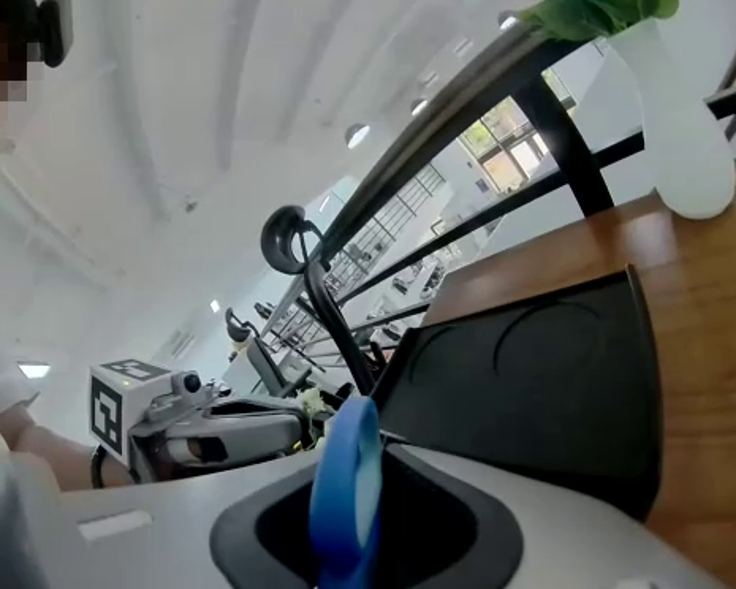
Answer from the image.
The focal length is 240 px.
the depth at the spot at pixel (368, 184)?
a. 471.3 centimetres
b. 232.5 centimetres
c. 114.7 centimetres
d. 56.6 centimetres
d

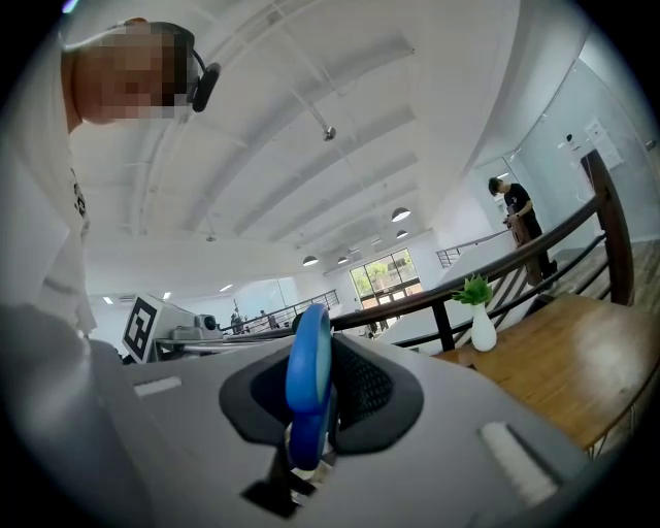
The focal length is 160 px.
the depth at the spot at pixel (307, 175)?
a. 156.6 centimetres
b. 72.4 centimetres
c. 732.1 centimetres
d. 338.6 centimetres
d

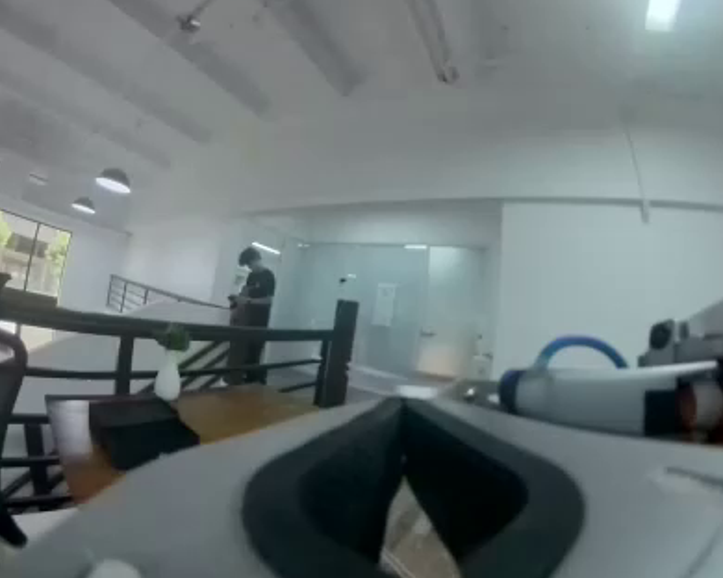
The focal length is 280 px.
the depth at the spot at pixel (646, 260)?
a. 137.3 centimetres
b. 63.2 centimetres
a

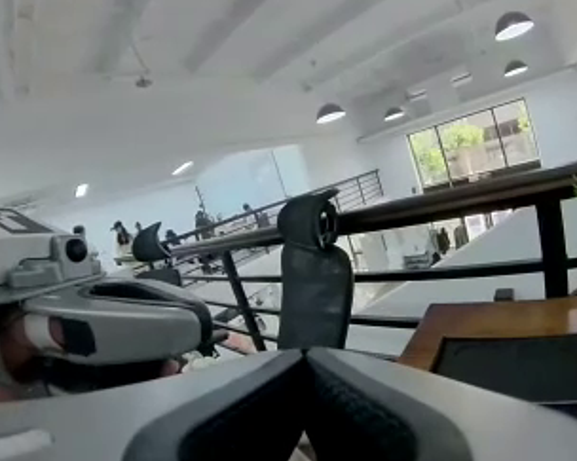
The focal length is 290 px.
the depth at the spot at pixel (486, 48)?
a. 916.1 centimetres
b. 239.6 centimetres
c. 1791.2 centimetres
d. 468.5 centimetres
d

